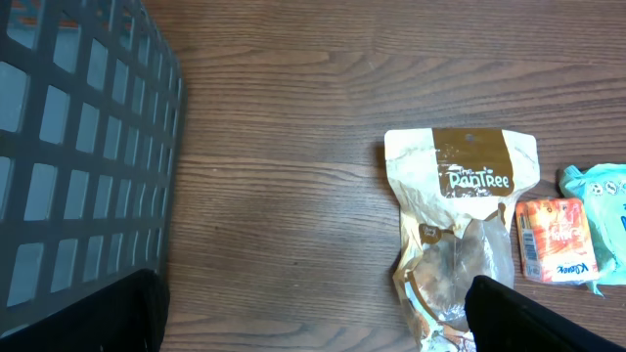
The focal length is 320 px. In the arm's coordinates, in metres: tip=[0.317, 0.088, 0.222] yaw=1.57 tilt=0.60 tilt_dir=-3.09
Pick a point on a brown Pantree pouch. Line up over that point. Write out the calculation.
Brown Pantree pouch: at (462, 170)
Spot straight below the gripper: (319, 242)
Gap right in the picture ≈ 0.123 m
Gap up in the picture ≈ 0.066 m
Picture right, in the arm's axes = (cos(yaw), sin(yaw)) = (cos(1.57), sin(1.57)) = (0.001, 1.000)
Picture up, in the arm's axes = (-sin(yaw), cos(yaw)) = (-1.000, 0.001)
Move = gap right × picture right + gap up × picture up = 0.123 × (0.001, 1.000) + 0.066 × (-1.000, 0.001) = (-0.066, 0.123) m
Goal = tip + move = (0.317, 0.088) + (-0.066, 0.123) = (0.251, 0.211) m
Distance to move = √((-0.066)² + 0.123²) = 0.140 m
Lined up already (within 0.02 m)? 0.140 ≥ 0.02, so no
